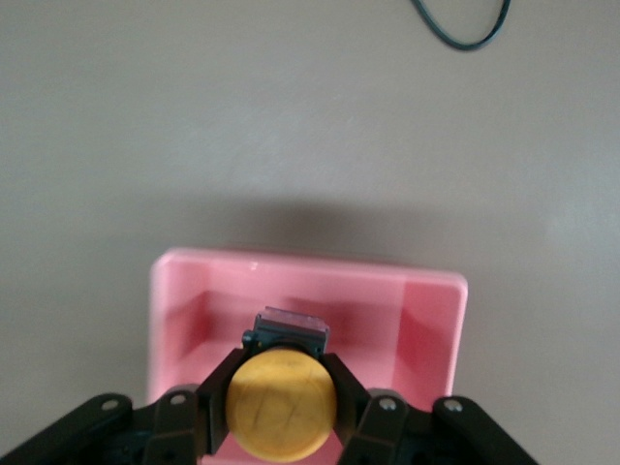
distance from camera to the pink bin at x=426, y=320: 22.1 centimetres
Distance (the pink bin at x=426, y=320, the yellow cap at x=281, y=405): 12.6 centimetres
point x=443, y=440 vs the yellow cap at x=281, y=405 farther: the yellow cap at x=281, y=405
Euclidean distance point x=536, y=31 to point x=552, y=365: 22.7 centimetres
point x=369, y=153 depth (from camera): 24.1 centimetres
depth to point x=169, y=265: 17.3 centimetres
